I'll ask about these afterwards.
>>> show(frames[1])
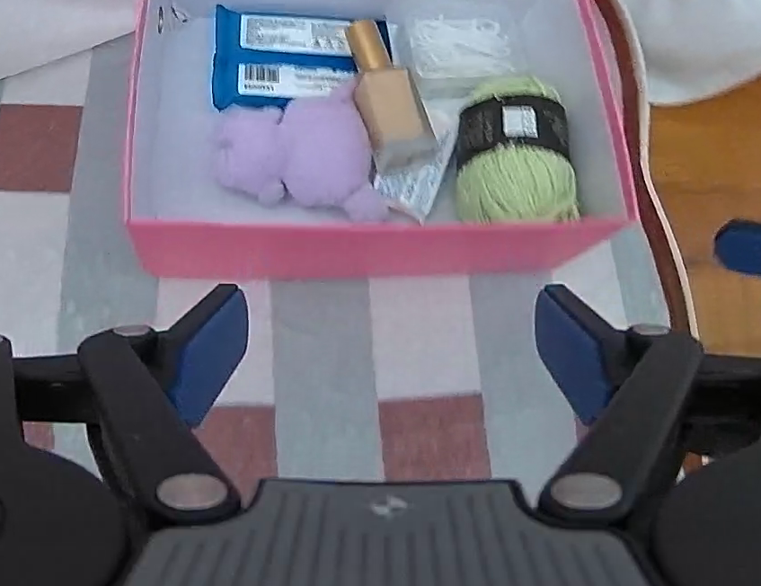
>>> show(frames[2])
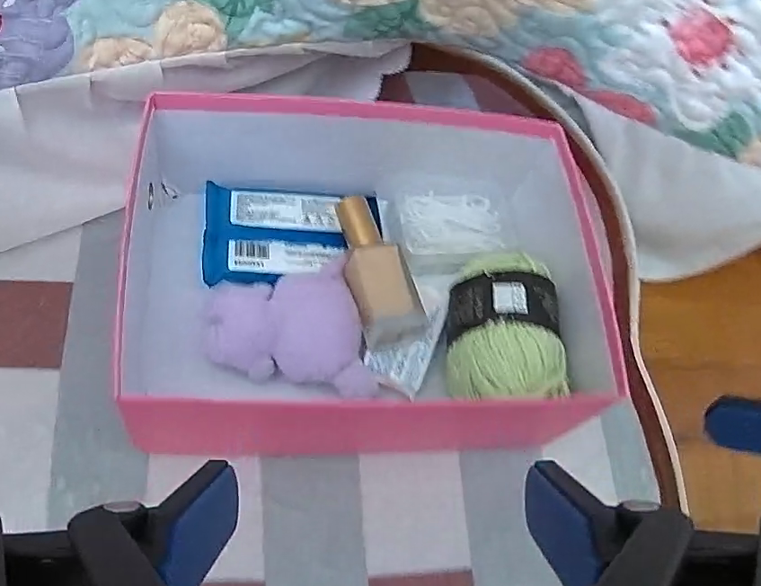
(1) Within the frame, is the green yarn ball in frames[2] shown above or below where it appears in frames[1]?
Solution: below
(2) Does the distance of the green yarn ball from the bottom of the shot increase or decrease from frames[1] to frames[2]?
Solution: decrease
